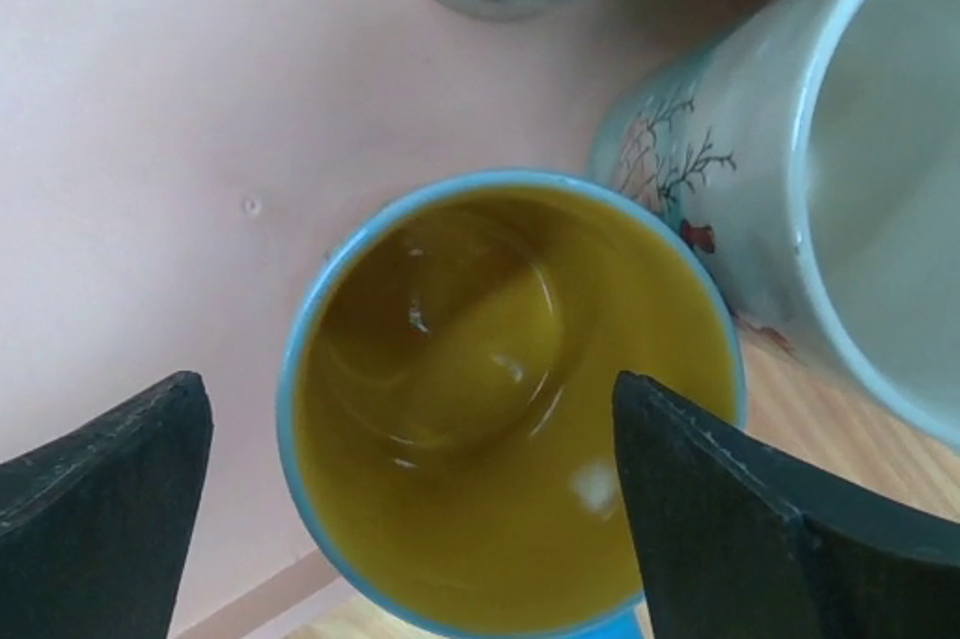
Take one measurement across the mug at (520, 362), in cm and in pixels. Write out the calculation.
Real size ≈ 8.5 cm
Opposite edges: (435, 632), (579, 179)
Size in pixels = √((579 - 435)² + (632 - 179)²) = 475 px
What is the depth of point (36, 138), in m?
0.235
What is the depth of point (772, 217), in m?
0.127
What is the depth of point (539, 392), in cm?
24.5
